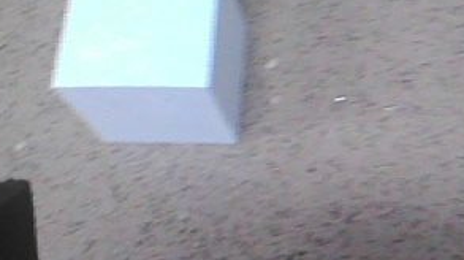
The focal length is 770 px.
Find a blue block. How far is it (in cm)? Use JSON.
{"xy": [154, 34], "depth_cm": 30.0}
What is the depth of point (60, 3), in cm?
38.5
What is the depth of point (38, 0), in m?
0.387
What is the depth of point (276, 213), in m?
0.326
